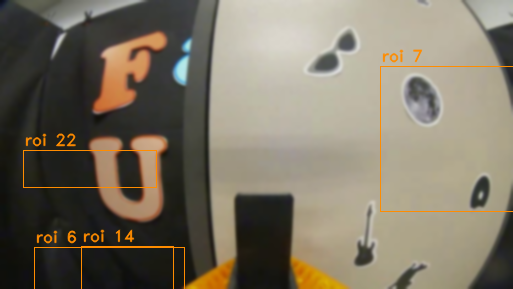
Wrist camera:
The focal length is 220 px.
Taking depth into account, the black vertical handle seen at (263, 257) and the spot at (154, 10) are 99.3cm apart.
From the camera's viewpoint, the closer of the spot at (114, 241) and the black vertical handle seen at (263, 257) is the black vertical handle seen at (263, 257).
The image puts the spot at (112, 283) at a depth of 56.9cm.
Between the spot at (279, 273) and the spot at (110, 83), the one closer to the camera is the spot at (279, 273).
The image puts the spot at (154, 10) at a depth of 66.0cm.
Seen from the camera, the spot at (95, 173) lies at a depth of 63.1cm.
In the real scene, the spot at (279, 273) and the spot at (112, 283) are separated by 93.7cm, point to point.
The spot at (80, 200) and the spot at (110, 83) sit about 51.4cm from each other.
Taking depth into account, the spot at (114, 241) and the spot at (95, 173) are 30.8cm apart.
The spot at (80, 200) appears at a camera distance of 61.3cm.
